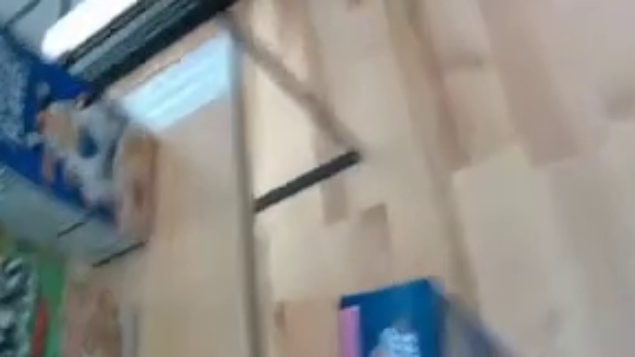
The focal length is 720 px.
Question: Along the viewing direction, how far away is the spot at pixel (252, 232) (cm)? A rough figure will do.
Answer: 32cm.

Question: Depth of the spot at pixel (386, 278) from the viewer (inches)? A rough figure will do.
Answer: 17in.

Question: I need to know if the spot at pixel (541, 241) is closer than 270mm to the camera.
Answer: No.

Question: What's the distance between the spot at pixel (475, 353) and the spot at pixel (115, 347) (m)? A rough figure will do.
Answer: 0.15m.

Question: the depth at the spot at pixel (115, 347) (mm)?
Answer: 303mm.

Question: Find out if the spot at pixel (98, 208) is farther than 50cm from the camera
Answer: No.

